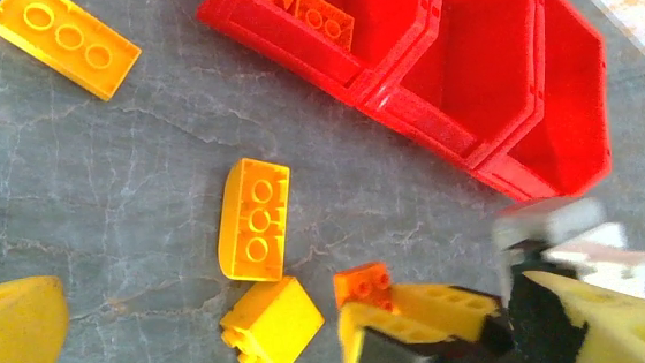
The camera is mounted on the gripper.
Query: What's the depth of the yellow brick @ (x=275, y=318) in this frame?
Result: It's about 9.1 inches away.
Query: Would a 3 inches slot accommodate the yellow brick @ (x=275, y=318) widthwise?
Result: Yes
